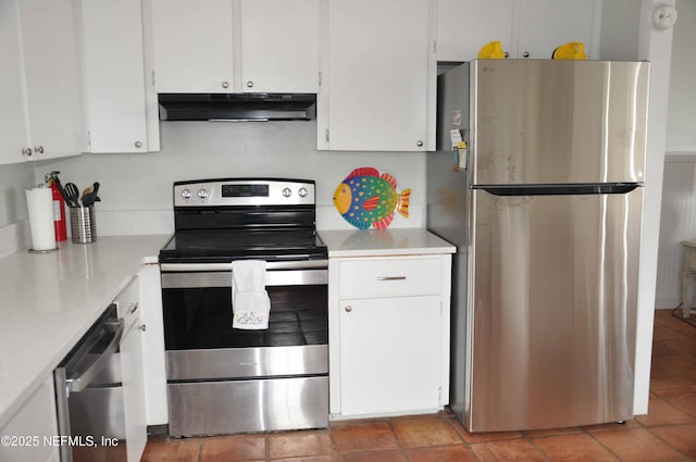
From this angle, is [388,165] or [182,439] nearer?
[182,439]

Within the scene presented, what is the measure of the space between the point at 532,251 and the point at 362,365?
3.06 ft

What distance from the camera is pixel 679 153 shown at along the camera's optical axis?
183 inches

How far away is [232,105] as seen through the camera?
303cm

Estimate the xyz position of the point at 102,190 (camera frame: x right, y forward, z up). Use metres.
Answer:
(-1.28, 3.27, 0.21)

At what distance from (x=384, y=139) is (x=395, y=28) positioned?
0.53 m

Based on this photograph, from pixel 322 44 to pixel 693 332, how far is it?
10.7 feet

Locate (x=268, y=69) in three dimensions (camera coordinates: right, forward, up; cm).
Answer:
(-38, 296, 77)

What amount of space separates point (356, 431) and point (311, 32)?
6.24ft

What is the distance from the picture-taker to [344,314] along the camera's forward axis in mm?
2875

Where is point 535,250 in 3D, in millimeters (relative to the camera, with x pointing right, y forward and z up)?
(820, 2732, -86)

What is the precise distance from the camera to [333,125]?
3.05 metres

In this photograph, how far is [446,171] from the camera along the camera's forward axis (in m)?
3.04

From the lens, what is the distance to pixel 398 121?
3.09 metres

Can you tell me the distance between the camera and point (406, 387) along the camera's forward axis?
2975mm

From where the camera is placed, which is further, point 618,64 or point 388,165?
point 388,165

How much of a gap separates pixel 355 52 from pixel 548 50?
3.24 ft

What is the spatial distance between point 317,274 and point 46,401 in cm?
148

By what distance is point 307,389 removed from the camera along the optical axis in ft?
9.48

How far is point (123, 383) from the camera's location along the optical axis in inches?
89.9

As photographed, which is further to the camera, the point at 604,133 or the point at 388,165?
the point at 388,165
